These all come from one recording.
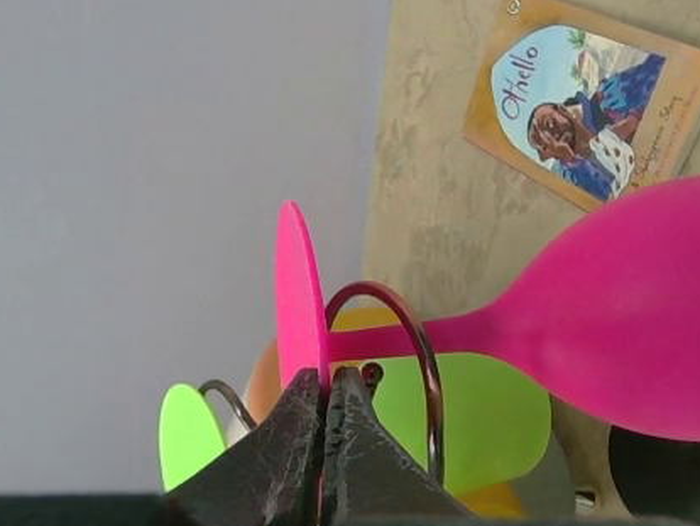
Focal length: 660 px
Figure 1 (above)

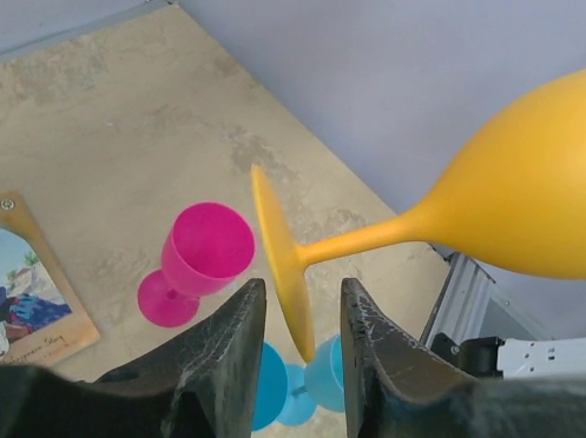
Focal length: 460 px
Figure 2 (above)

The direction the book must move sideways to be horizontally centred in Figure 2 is right.
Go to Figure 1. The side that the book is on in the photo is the right.
